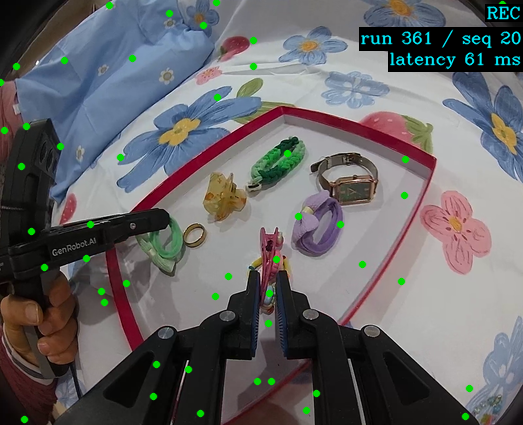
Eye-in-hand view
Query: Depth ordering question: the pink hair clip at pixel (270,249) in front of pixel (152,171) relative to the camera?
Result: Yes.
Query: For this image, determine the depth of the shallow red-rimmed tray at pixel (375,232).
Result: 13.9 cm.
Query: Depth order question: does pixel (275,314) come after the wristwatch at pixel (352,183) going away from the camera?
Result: No.
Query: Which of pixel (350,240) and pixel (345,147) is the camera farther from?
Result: Pixel (345,147).
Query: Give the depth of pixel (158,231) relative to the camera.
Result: 16.5 cm.
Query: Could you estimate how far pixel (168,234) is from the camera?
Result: 18.5 cm.
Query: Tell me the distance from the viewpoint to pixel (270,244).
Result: 14.1 cm.
